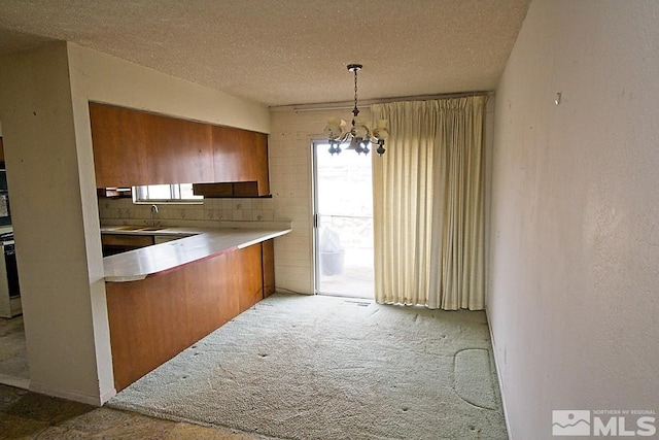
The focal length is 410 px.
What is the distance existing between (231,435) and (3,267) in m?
3.51

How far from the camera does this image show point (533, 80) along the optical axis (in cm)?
183

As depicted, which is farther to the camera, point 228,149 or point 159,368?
point 228,149

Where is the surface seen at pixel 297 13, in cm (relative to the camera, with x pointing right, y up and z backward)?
(-16, 103, -204)

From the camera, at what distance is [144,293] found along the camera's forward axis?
10.3 ft

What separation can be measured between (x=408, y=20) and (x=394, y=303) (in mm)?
3184

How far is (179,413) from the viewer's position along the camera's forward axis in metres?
2.60

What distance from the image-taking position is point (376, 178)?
4461 millimetres

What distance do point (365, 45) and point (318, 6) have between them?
0.66 m

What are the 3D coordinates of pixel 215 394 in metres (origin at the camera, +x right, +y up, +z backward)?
(-0.79, -1.20, -2.81)

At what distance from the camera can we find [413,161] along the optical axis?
4301 millimetres

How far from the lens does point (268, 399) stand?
2.74 meters

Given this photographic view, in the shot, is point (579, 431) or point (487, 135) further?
point (487, 135)

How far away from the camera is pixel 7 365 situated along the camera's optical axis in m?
3.28

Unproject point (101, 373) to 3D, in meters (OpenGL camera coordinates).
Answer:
(-1.53, -1.03, -2.74)

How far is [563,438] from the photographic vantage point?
47.4 inches

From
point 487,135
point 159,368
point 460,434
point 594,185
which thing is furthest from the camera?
point 487,135

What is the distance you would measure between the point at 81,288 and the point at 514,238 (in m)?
2.74

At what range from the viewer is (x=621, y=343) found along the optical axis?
32.0 inches

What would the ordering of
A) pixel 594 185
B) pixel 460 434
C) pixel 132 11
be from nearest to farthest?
pixel 594 185
pixel 132 11
pixel 460 434

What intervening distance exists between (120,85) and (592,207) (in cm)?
291

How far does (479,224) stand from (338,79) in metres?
2.04
